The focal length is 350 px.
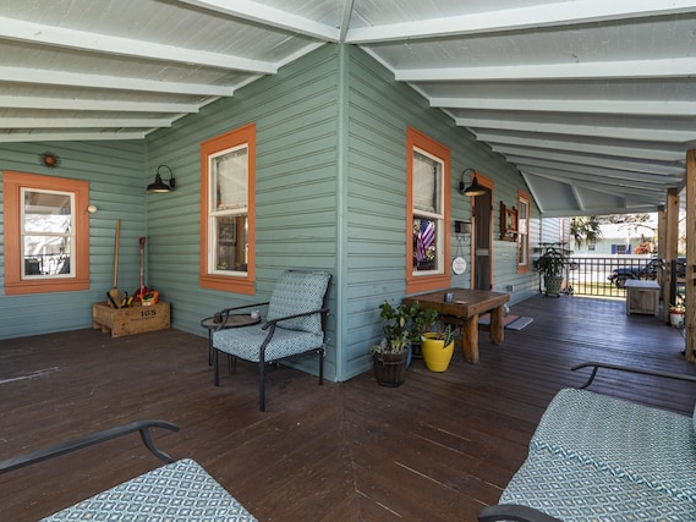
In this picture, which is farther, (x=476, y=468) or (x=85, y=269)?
(x=85, y=269)

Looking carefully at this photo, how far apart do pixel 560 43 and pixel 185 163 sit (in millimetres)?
4661

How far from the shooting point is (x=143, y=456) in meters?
2.07

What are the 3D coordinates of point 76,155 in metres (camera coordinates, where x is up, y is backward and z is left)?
(1.54, -5.17, 3.95)

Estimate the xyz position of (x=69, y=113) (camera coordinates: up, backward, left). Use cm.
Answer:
(185, -442, 347)

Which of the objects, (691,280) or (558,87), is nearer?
(558,87)

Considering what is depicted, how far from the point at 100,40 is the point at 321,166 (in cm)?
197

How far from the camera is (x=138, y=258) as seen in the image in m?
5.83

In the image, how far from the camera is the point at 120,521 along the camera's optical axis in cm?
106

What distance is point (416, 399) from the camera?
2844 millimetres

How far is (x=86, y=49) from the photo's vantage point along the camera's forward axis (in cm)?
279

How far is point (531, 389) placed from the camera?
304 centimetres

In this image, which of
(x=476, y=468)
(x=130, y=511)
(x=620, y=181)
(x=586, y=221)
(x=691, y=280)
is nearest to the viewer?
(x=130, y=511)

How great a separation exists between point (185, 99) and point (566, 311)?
7.60m

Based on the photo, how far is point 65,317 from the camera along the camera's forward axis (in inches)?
203

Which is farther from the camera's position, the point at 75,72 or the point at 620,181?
the point at 620,181

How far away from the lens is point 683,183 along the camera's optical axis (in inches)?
224

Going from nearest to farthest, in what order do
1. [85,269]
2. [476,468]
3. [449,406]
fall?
[476,468], [449,406], [85,269]

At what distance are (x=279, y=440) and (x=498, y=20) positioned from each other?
3.21 metres

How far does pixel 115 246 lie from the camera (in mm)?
5528

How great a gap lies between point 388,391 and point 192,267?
3.37 m

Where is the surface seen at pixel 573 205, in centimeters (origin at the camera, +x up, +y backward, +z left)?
(149, -935, -610)

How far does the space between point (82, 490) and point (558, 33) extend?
4159 millimetres
